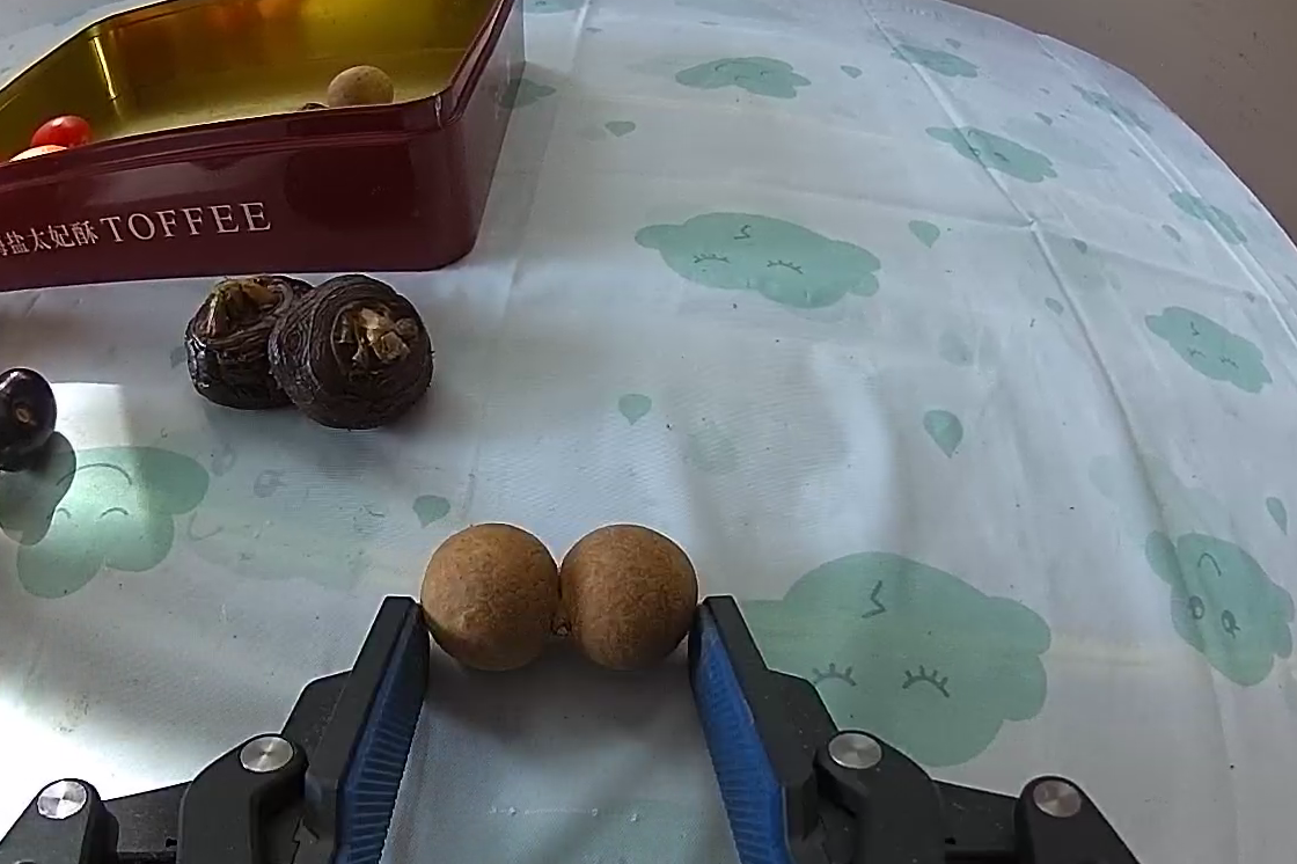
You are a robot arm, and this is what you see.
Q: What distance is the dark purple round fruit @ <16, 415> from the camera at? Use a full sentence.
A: From the lens, the dark purple round fruit @ <16, 415> is about 14.2 centimetres away.
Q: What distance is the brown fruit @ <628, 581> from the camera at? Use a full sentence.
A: From the lens, the brown fruit @ <628, 581> is about 11.1 centimetres away.
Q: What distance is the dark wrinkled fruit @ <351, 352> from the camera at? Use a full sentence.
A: From the lens, the dark wrinkled fruit @ <351, 352> is about 14.4 centimetres away.
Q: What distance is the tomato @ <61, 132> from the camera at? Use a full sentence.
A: From the lens, the tomato @ <61, 132> is about 23.6 centimetres away.
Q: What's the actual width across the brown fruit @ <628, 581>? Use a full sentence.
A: A gripper closing on the brown fruit @ <628, 581> needs an opening of about 2.2 centimetres.
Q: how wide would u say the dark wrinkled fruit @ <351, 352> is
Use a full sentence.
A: From the image, the width of the dark wrinkled fruit @ <351, 352> is estimated at 3.4 centimetres.
